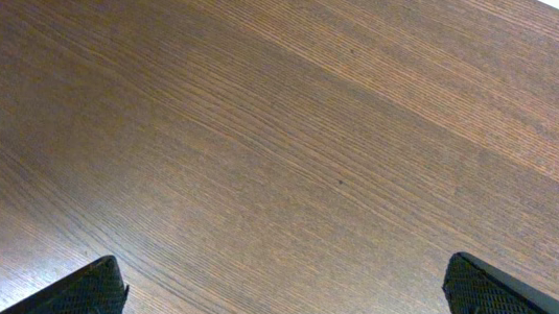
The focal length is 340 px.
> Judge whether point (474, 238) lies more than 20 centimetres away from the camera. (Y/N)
Y.
